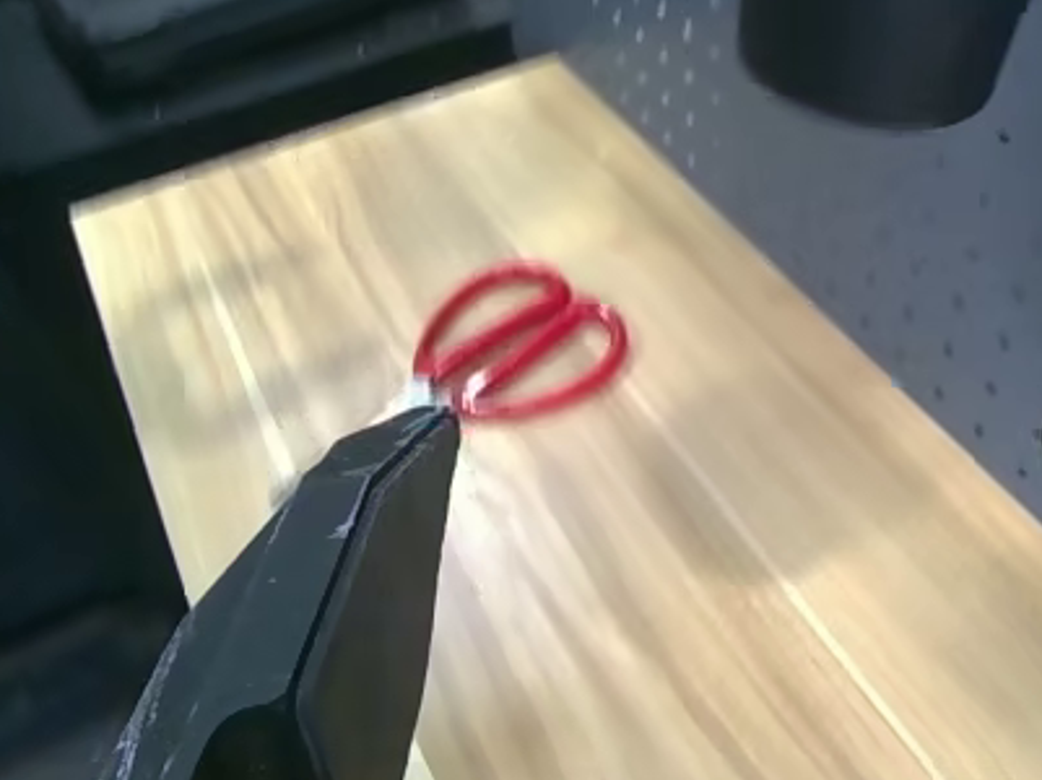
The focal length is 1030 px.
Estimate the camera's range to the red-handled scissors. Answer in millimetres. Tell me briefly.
451 mm from the camera.
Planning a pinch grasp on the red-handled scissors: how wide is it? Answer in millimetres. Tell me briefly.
Around 94 mm across.
